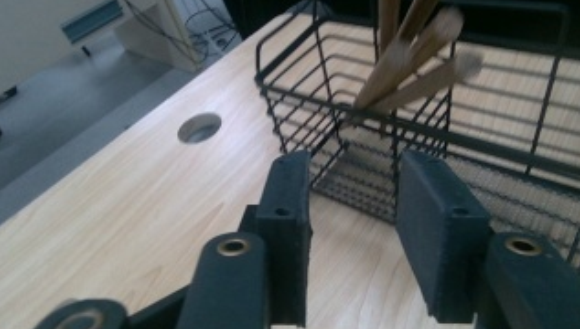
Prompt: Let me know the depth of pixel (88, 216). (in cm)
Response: I'd say 37.9 centimetres.

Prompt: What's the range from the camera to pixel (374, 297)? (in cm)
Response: 26.2 centimetres or so.

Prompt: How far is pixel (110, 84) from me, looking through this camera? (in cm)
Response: Somewhere near 182.4 centimetres.

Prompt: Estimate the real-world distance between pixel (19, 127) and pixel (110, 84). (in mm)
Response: 400 millimetres or so.

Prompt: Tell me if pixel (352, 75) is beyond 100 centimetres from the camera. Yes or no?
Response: no

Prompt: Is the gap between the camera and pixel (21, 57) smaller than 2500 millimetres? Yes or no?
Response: yes

